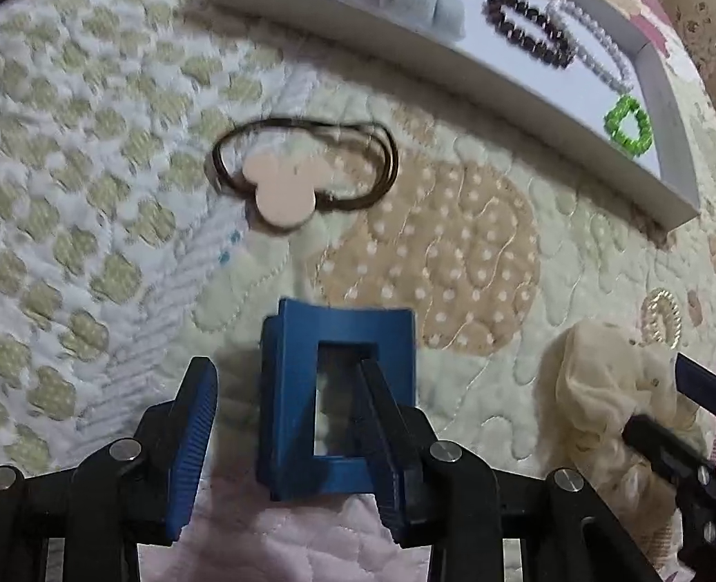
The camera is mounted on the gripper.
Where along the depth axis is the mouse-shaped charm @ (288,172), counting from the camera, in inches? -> Roughly 6.7in.
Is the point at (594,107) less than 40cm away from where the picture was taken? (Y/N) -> Y
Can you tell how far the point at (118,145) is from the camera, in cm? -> Its depth is about 15.4cm.
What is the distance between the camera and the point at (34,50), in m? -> Somewhere near 0.142m.
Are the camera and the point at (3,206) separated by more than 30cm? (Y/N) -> N
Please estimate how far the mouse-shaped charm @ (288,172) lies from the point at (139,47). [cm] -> Looks like 10.8cm.
